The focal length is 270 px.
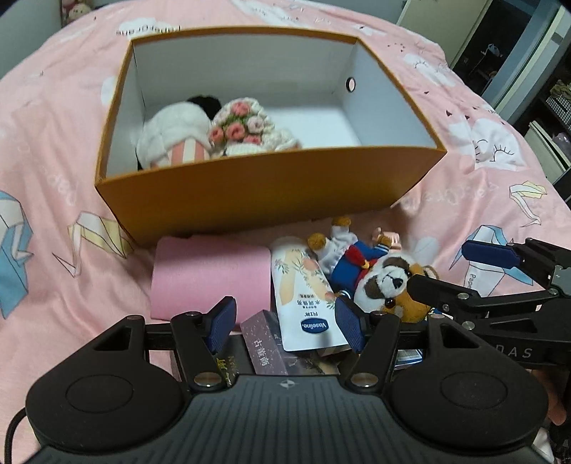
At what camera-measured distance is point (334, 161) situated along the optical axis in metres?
0.194

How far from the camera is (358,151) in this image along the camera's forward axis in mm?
190

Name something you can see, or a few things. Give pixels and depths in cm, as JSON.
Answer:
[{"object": "small purple carton", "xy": [262, 339], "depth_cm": 17.3}, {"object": "white lotion tube", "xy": [303, 296], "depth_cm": 20.6}, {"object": "pink pouch", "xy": [211, 278], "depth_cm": 21.3}, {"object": "white plush toy", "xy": [175, 137], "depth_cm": 20.7}, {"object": "crocheted flower bouquet", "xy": [243, 125], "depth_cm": 23.1}]

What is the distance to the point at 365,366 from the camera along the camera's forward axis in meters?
0.066

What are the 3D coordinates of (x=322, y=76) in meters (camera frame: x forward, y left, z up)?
(0.342, -0.052, 0.241)

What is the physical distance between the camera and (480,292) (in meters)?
0.236

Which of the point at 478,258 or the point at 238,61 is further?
the point at 238,61

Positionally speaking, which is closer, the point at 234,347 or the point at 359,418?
the point at 359,418

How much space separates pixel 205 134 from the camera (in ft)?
0.761

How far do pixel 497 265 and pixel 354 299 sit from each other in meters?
0.127

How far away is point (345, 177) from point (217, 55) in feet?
0.735

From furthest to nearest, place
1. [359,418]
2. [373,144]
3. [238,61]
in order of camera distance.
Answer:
[373,144]
[238,61]
[359,418]

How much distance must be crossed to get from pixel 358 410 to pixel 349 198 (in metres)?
0.232

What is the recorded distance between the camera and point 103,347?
2.70 inches

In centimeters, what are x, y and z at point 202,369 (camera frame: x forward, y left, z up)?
(6.4, 2.3, -3.6)

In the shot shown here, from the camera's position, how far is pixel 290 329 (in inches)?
7.19

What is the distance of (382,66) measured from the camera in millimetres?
264

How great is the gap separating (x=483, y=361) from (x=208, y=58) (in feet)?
1.195
